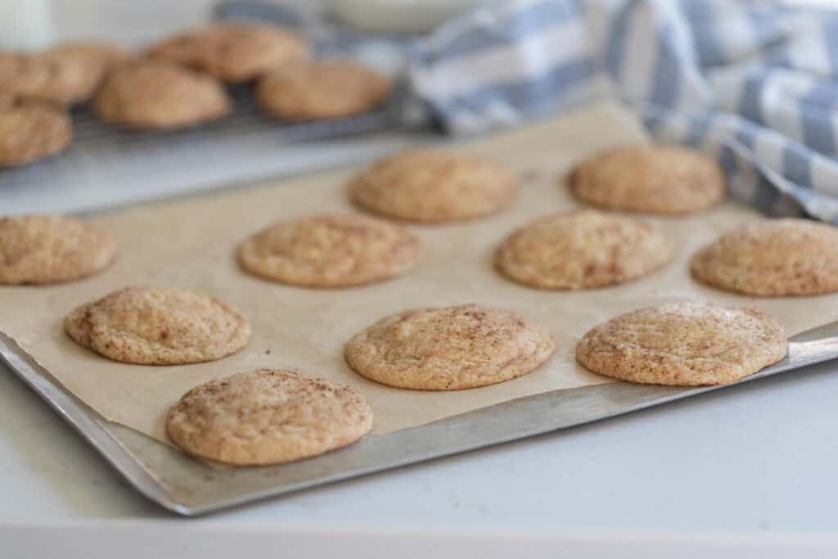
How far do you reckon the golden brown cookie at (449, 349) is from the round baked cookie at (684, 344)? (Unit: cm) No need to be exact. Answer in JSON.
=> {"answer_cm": 8}
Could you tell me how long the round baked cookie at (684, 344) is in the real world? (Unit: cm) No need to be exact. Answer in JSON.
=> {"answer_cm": 7}
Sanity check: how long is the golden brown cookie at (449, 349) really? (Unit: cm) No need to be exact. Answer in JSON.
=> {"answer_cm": 8}
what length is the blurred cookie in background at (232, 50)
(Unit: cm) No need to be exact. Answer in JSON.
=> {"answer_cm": 9}
